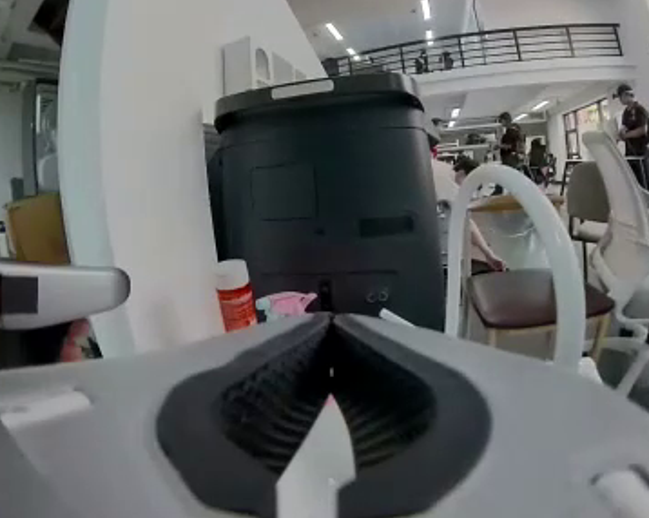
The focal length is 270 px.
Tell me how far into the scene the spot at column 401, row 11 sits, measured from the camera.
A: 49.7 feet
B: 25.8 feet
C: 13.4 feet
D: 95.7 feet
C
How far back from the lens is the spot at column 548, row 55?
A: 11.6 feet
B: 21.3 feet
A
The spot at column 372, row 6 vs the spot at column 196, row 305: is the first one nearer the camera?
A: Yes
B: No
B
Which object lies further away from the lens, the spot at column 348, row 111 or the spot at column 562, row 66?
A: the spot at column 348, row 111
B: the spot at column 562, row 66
B
